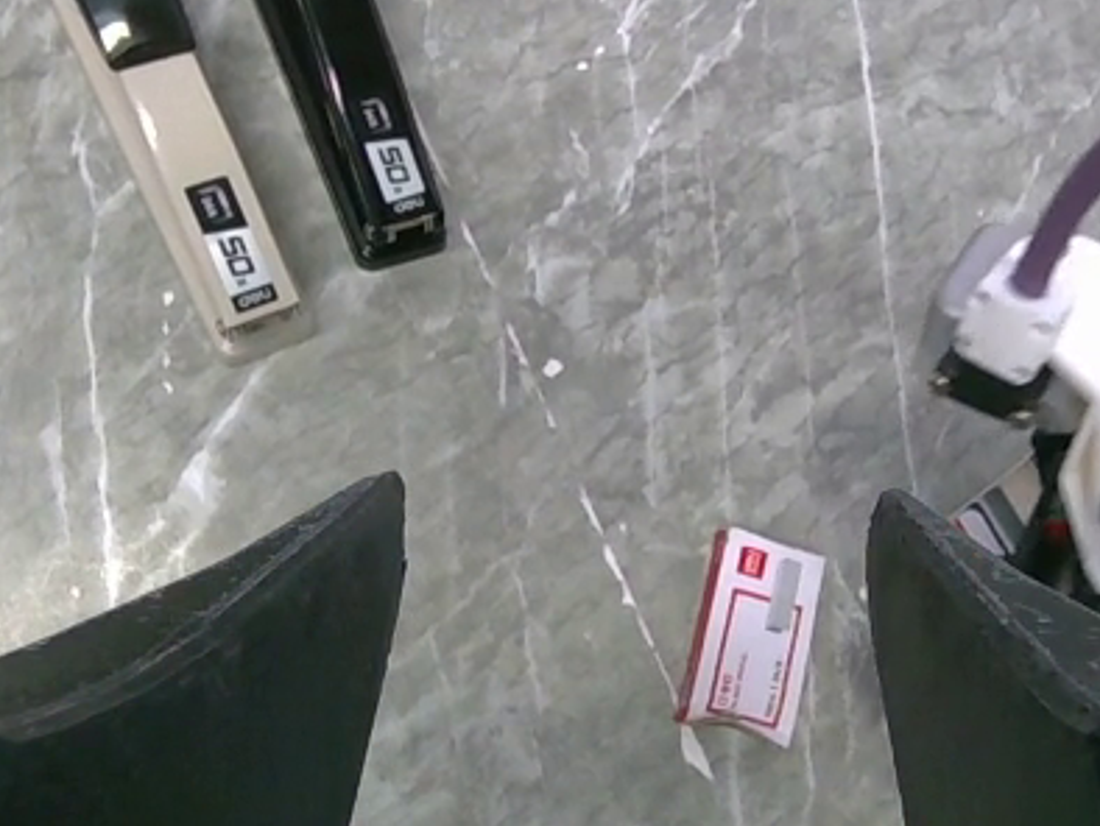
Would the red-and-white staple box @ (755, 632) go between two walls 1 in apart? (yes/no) no
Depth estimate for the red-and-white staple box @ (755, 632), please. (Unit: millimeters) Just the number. 377
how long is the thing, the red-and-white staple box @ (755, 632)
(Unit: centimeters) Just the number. 6.5
